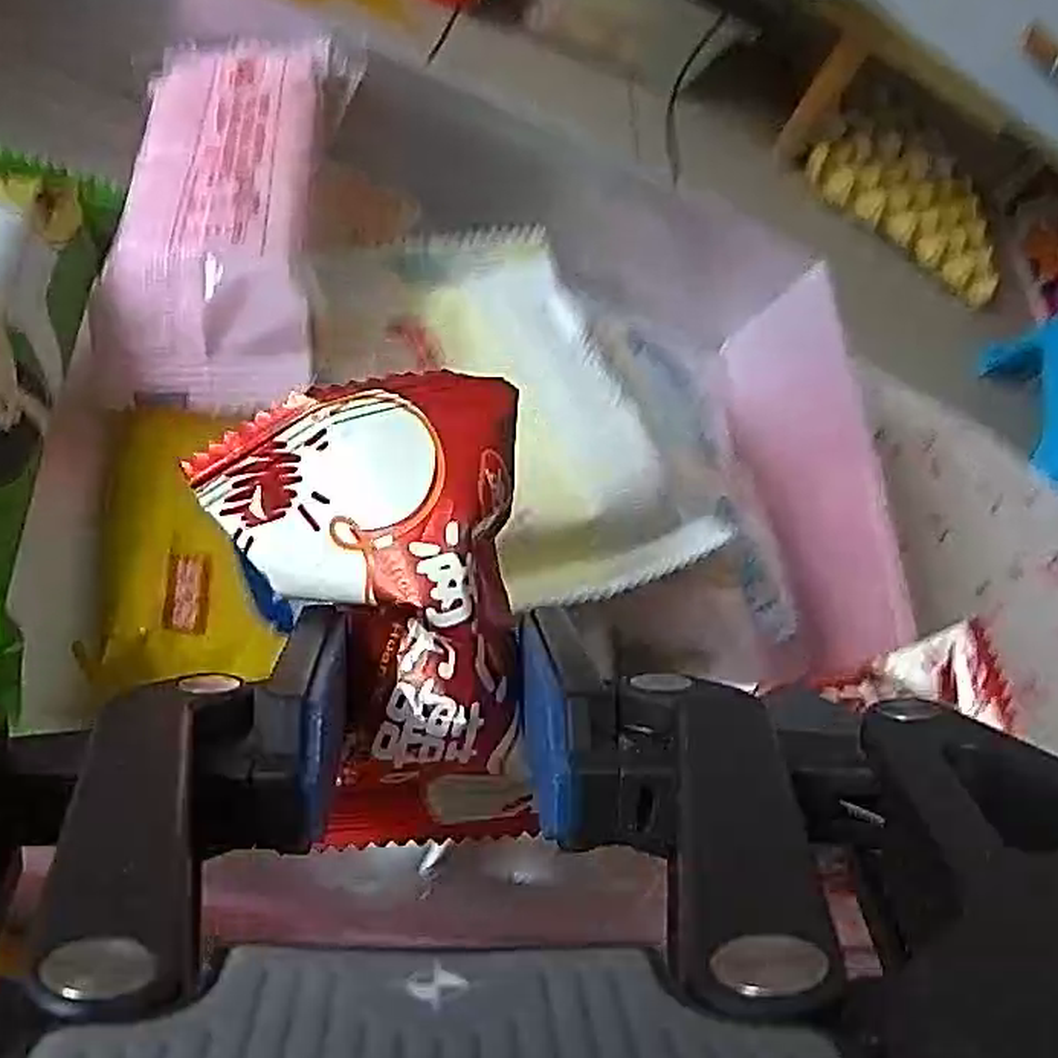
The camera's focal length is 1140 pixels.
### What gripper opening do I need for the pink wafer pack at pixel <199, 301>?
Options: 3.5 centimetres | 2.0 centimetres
3.5 centimetres

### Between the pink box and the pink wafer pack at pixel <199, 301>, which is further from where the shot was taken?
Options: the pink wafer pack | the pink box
the pink box

